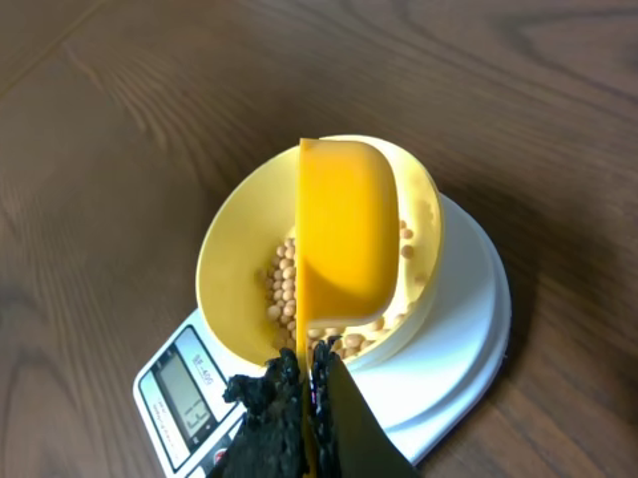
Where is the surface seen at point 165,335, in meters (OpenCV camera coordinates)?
(-0.111, 0.070, 0.305)

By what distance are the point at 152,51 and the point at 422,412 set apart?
565 mm

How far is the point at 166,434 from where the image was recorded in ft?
0.811

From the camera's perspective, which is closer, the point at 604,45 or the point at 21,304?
the point at 604,45

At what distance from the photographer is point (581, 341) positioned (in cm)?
20.8

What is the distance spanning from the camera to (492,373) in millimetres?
197

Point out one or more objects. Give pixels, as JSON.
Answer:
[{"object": "yellow scoop", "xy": [344, 246]}]

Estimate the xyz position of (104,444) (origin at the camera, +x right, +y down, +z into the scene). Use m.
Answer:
(-0.144, 0.138, 0.279)

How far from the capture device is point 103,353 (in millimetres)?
321

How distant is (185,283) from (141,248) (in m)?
0.071

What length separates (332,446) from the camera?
0.062m

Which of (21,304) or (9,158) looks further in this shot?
(9,158)

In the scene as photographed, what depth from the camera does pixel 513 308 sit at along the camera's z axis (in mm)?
227

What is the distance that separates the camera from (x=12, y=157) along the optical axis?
0.568 metres

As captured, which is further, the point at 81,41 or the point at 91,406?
the point at 81,41

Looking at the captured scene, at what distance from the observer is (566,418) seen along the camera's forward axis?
0.640 feet

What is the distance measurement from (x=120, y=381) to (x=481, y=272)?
9.97 inches

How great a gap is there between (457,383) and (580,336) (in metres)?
0.070
